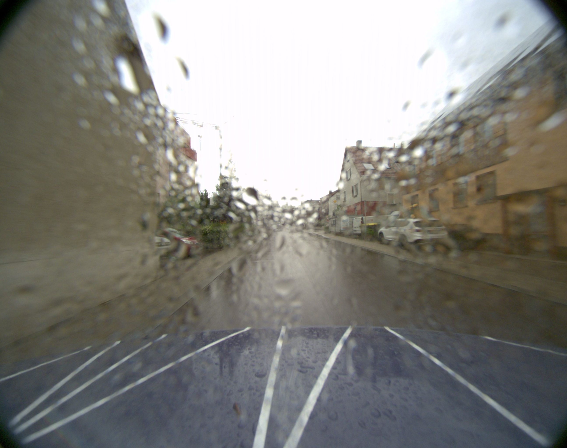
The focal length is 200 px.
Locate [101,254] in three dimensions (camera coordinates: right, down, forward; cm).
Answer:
(-365, 56, 396)

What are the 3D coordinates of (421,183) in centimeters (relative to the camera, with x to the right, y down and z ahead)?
(939, -295, 1365)

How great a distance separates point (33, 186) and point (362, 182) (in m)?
25.3

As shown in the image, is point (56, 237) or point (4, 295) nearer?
point (4, 295)

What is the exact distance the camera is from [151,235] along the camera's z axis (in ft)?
17.9

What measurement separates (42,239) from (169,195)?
16.6 m

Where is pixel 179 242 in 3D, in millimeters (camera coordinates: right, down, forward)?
(-4998, 777, 9467)

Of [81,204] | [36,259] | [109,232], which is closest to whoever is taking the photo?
[36,259]

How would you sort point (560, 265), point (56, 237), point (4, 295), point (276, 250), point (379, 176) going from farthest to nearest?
point (379, 176), point (276, 250), point (560, 265), point (56, 237), point (4, 295)

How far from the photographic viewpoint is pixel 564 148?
6.41 meters

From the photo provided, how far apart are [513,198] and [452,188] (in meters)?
3.61

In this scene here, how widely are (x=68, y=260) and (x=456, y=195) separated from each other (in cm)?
1525

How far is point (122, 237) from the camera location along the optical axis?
4.48 metres

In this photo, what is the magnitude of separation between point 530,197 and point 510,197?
62 cm

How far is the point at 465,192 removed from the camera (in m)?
10.5

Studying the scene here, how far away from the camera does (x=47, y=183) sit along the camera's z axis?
307 centimetres

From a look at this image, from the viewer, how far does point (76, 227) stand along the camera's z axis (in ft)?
11.5

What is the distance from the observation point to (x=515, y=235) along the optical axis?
310 inches

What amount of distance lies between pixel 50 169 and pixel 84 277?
1.87m

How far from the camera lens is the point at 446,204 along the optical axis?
37.7 ft

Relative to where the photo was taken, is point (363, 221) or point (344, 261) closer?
point (344, 261)

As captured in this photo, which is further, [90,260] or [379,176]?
[379,176]

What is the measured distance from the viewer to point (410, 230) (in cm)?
1014
